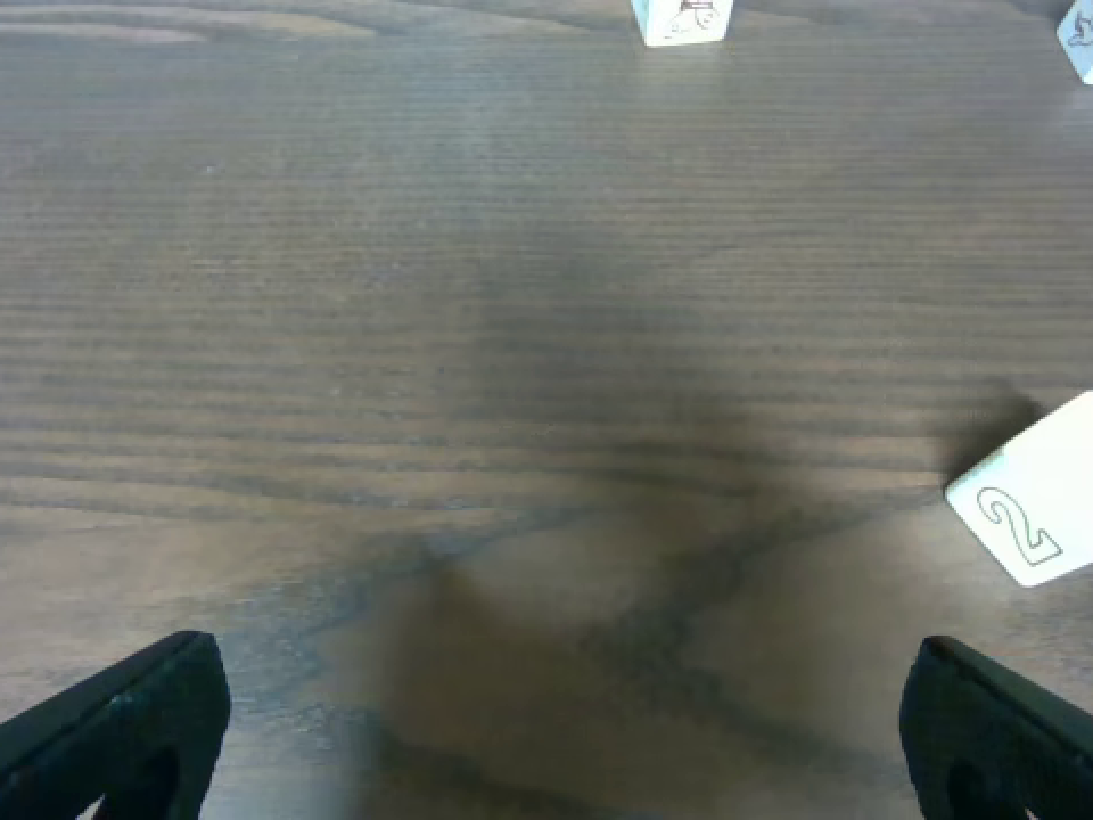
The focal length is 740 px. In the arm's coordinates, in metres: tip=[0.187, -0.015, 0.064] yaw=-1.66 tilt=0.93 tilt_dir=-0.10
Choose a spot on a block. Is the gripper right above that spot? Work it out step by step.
Block: pixel (1078, 486)
Spot straight below the gripper: (547, 724)
Gap right in the image ≈ 0.115 m
Gap up in the image ≈ 0.046 m
Image right, in the arm's axes = (cos(yaw), sin(yaw)) = (cos(-1.66), sin(-1.66)) = (-0.089, -0.996)
Image up, in the arm's axes = (-sin(yaw), cos(yaw)) = (0.996, -0.089)
Move = gap right × image right + gap up × image up = 0.115 × (-0.089, -0.996) + 0.046 × (0.996, -0.089) = (0.036, -0.119) m
Target = tip + move = (0.187, -0.015) + (0.036, -0.119) = (0.223, -0.134) m
Length of the move = √(0.036² + (-0.119)²) = 0.124 m
Lined up (within 0.02 m)? 0.124 ≥ 0.02, so no
